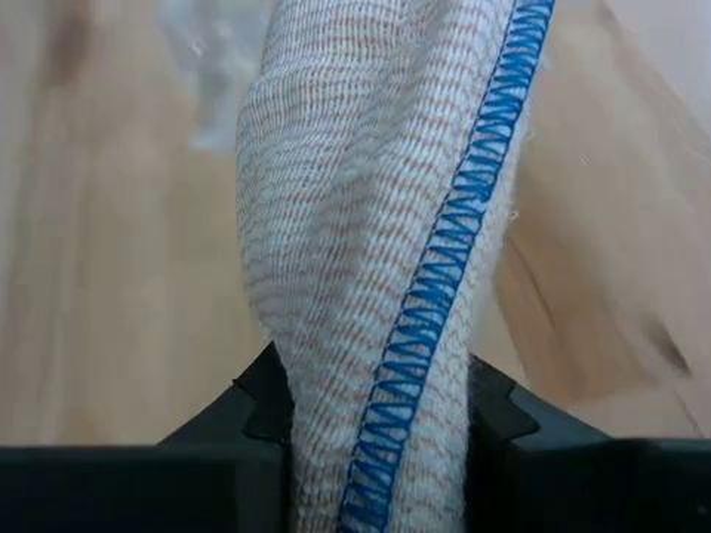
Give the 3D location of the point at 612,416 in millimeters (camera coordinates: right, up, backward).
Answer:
(81, -47, -156)

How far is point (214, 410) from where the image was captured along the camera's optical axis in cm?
6.6

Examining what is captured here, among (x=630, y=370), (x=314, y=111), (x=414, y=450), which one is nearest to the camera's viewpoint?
(x=414, y=450)

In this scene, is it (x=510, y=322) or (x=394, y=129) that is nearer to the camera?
(x=394, y=129)

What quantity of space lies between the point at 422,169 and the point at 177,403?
16.2cm

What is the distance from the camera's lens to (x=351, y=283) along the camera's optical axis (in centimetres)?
6.8

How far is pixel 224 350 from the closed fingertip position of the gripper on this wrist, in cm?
10.6

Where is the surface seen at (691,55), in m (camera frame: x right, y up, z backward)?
(0.140, 0.088, -0.206)

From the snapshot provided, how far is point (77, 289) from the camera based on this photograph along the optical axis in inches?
8.98

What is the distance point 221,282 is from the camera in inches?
8.31

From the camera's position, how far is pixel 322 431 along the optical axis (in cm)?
6.4

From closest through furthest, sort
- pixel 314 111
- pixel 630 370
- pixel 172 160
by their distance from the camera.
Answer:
1. pixel 314 111
2. pixel 630 370
3. pixel 172 160

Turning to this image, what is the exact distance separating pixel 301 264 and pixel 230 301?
0.14 metres

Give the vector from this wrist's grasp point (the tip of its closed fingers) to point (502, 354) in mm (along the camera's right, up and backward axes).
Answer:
(47, -13, -61)

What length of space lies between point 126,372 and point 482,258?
18.2cm

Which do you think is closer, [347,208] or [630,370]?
[347,208]

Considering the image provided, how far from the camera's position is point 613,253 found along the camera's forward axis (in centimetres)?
17.8

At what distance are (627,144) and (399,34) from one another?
0.495ft

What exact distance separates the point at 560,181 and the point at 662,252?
0.04 meters

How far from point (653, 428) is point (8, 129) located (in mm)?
380

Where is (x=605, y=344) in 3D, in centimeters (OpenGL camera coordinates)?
(8.3, -2.6, -16.5)

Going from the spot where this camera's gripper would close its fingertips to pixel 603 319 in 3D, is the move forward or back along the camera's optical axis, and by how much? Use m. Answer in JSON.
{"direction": "forward", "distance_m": 0.059}

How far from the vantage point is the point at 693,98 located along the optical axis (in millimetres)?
197

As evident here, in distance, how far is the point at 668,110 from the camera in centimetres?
19.7

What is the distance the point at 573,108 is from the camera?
0.681 ft

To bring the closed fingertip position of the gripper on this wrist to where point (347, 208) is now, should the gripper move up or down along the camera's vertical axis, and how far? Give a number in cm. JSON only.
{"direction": "up", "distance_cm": 2.6}
